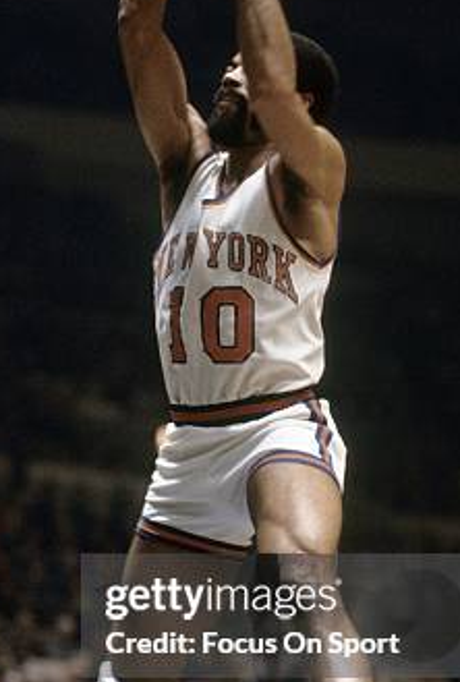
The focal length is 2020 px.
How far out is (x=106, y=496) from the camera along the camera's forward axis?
1578 cm

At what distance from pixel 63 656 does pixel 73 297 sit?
386cm

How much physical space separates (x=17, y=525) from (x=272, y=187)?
1029cm

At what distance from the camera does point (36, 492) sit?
1575cm

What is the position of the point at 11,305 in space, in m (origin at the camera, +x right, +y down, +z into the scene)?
(-1.84, -0.30, 16.94)

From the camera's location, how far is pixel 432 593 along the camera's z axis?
47.6 ft

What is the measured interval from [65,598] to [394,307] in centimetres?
426

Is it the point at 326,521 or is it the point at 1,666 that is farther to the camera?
the point at 1,666

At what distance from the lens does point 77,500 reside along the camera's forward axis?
15660 mm

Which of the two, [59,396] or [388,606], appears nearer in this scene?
[388,606]

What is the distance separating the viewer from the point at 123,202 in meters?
17.7

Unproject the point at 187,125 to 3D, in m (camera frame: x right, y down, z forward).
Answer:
(-0.12, -0.59, 5.59)

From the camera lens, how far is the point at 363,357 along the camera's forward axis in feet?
55.0

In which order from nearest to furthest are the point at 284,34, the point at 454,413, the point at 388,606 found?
the point at 284,34
the point at 388,606
the point at 454,413

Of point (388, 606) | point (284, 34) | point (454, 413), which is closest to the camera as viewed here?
point (284, 34)

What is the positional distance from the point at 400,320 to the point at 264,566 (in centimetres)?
1218

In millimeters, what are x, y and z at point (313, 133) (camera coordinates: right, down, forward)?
(208, -513, 5030)

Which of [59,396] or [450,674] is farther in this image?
[59,396]

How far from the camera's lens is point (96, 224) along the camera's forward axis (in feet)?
57.4

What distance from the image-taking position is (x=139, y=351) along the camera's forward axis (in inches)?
663

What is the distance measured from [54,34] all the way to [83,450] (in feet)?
12.4

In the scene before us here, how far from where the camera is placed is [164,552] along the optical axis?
5361 mm

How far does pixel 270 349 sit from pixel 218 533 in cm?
51
